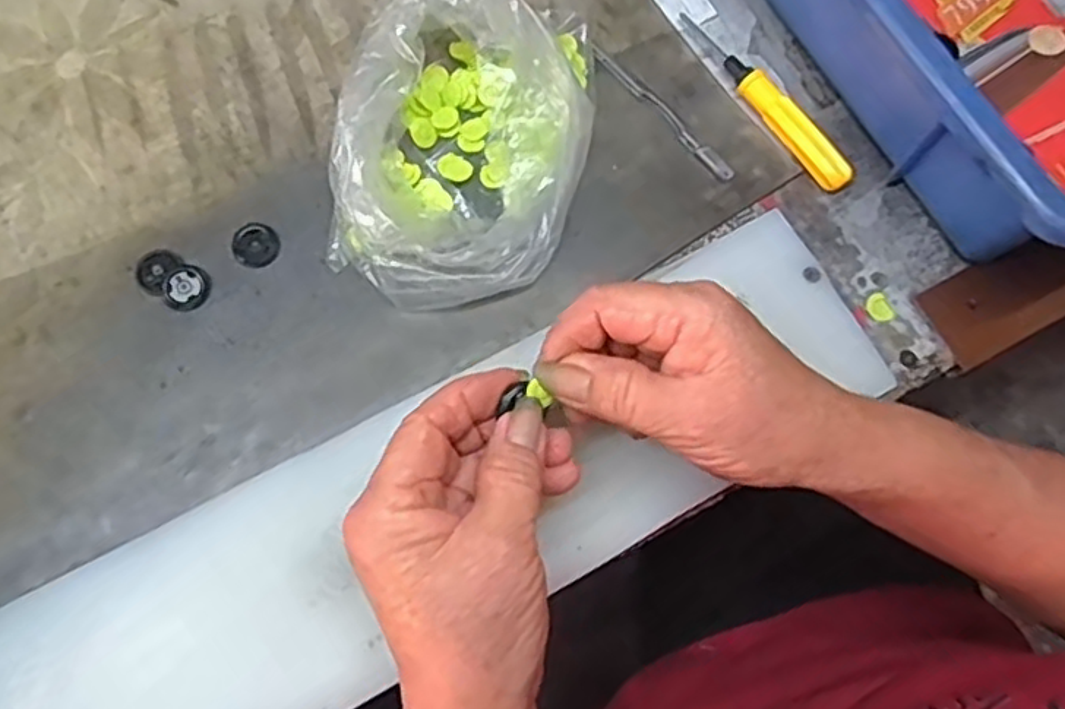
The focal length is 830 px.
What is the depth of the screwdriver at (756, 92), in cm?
40.7
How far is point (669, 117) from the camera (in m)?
0.40
